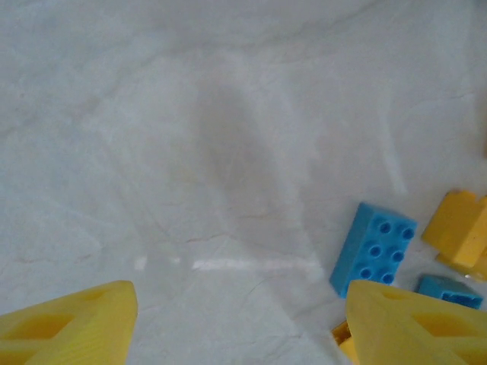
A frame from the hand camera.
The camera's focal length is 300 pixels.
Operator: Suppose the frame were flipped horizontally; would the blue brick at column 373, row 247 then be leftward of the yellow brick at column 460, row 232?
(A) no
(B) yes
Robot: (A)
Operator: Reading across the image the way English is read, which one comes later, the yellow brick at column 460, row 232 or the blue brick at column 373, row 247?
(A) the yellow brick
(B) the blue brick
Robot: (A)
